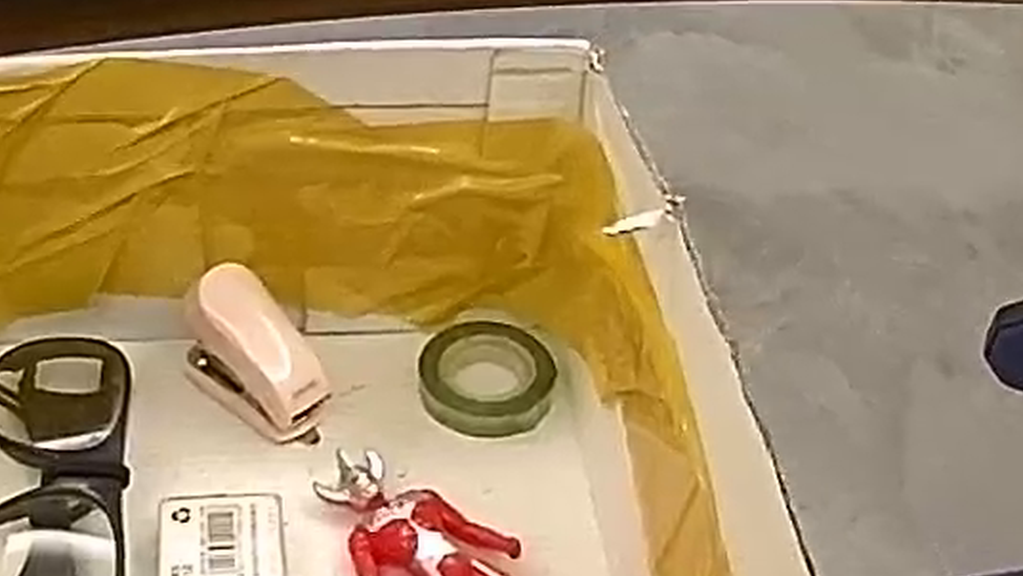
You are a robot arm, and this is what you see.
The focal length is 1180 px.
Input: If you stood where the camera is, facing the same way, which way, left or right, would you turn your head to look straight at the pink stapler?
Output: left
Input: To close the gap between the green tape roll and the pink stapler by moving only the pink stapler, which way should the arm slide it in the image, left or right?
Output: right
